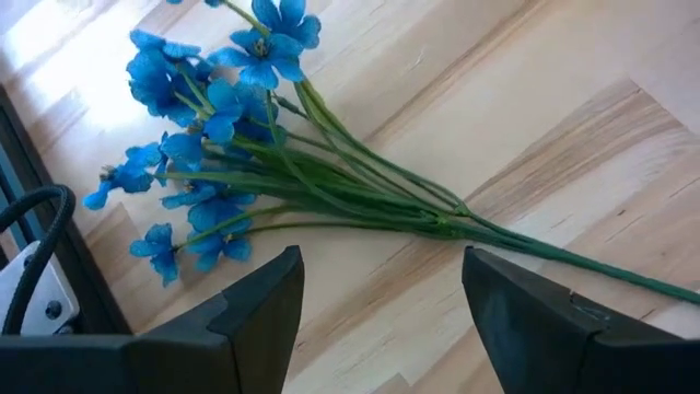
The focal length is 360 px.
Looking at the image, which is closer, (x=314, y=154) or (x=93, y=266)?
(x=314, y=154)

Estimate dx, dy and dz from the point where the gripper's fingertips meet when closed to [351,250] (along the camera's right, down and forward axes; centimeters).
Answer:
(-1.1, 0.6, 7.0)

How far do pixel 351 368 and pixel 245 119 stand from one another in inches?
5.25

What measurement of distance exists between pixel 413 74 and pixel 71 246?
225mm

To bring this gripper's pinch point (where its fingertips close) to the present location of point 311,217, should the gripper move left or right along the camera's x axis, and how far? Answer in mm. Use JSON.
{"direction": "left", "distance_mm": 32}

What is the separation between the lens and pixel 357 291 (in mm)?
176

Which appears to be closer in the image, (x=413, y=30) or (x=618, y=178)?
(x=618, y=178)

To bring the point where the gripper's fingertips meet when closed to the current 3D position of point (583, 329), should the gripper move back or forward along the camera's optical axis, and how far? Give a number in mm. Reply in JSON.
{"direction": "back", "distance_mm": 50}

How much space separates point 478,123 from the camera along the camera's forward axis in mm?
173

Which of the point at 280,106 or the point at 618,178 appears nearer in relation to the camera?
the point at 618,178

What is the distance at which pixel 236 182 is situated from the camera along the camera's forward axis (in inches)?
7.00

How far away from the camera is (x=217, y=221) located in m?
0.187

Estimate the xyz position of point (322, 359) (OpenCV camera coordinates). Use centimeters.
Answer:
(-1.5, 7.9, 17.6)

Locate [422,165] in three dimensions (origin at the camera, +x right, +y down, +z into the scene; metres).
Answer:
(0.035, -0.017, 0.177)

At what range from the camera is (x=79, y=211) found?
0.226 m

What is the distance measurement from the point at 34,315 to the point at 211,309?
196 mm

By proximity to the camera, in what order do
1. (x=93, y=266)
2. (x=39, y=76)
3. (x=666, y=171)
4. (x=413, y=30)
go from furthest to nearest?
1. (x=39, y=76)
2. (x=93, y=266)
3. (x=413, y=30)
4. (x=666, y=171)

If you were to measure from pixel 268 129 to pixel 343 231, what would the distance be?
2.56 inches

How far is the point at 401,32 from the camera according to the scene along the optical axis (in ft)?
0.619

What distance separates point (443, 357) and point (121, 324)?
0.183 meters

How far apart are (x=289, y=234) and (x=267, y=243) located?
13 millimetres

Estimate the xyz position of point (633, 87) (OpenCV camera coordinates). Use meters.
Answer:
(0.127, -0.051, 0.159)

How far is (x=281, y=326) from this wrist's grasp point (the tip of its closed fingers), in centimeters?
3.9

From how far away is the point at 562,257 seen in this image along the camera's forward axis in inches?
6.09

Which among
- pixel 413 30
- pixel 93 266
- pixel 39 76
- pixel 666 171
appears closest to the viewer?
pixel 666 171

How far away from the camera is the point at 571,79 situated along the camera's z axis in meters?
0.165

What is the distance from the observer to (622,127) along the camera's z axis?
158mm
